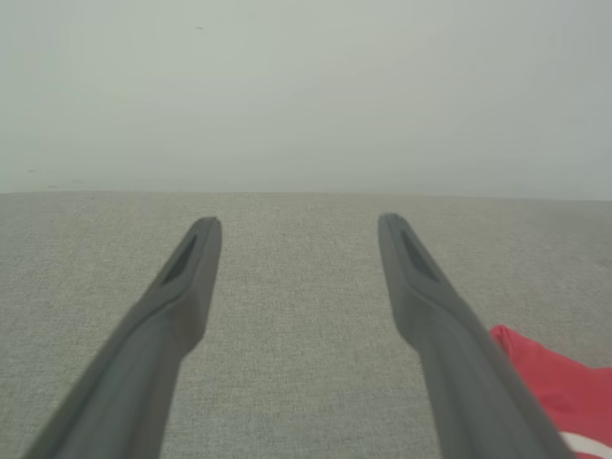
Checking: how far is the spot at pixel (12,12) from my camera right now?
About 51.6 centimeters.
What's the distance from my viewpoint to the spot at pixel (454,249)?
About 38.4 centimeters.
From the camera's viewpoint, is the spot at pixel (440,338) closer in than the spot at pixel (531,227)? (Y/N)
Y.
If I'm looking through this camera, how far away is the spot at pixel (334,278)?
About 33.3 centimeters.
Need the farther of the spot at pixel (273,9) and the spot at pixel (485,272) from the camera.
The spot at pixel (273,9).
